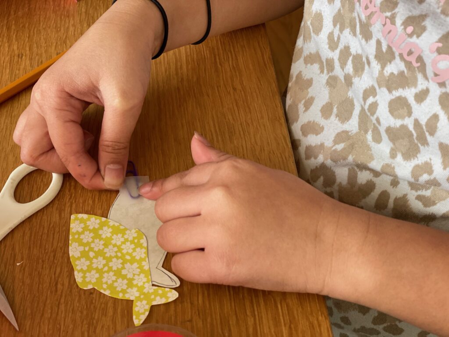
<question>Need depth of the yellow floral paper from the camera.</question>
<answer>14.3 inches</answer>
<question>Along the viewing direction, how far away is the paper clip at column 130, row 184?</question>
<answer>15.6 inches</answer>
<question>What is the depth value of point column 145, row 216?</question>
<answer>15.1 inches</answer>
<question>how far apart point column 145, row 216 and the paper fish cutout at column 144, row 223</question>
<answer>0.2 inches</answer>
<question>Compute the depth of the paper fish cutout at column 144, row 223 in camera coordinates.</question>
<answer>15.0 inches</answer>
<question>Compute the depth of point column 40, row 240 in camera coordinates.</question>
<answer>14.6 inches</answer>
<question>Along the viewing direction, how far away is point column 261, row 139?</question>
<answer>16.2 inches</answer>
